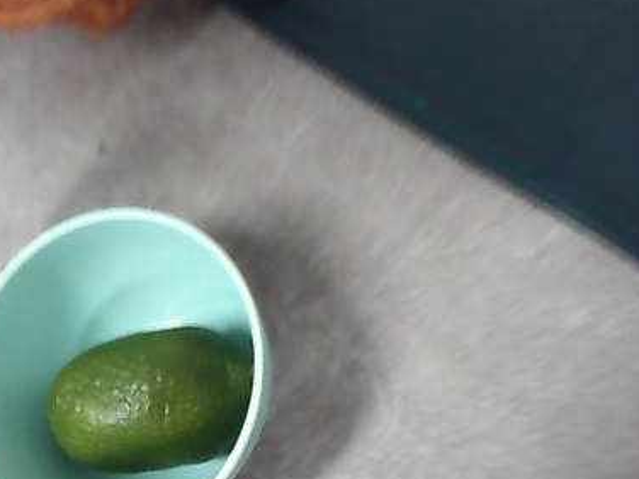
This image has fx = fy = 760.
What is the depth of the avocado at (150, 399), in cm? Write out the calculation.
True span ≈ 4.9 cm
Edge pixels: (143, 333), (159, 468)
Span in the image = √((159 - 143)² + (468 - 333)²) = 136 px
Distance from the camera = focal length × true span / span in the image = 760 × 4.9 / 136 = 27.4 cm
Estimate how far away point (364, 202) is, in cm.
30.4
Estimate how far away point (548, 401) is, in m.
0.267
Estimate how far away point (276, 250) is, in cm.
31.4
